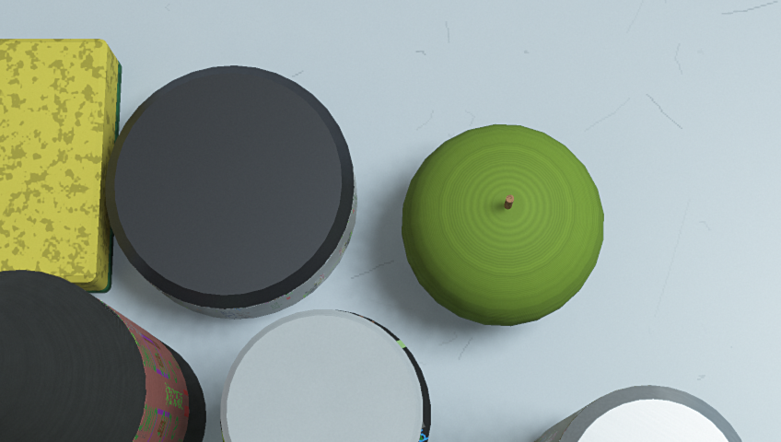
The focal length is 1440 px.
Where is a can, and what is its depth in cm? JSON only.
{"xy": [232, 191], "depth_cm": 48.4}
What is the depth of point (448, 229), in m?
0.457
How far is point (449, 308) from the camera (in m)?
0.476
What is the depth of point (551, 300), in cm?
46.6
